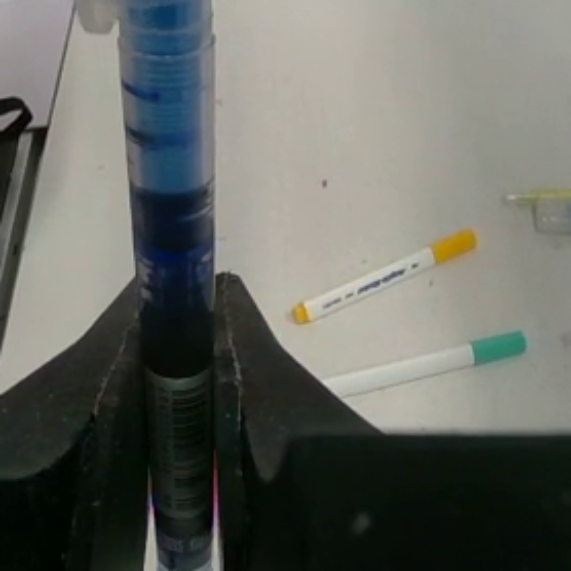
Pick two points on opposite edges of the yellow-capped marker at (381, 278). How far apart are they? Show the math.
Real span ~ 12.4 cm
Edge pixels: (294, 318), (475, 236)
Apparent span = sqrt((475 - 294)**2 + (318 - 236)**2) = 199 px
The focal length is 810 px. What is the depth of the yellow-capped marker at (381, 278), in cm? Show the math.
Distance = focal length * real span / apparent span = 810 * 12.4 / 199 = 50.5 cm
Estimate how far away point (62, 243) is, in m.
0.551
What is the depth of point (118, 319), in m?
0.116
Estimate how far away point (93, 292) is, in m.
0.518
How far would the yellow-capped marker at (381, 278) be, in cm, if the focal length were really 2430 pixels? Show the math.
Distance = focal length * real span / apparent span = 2430 * 12.4 / 199 = 151.4 cm
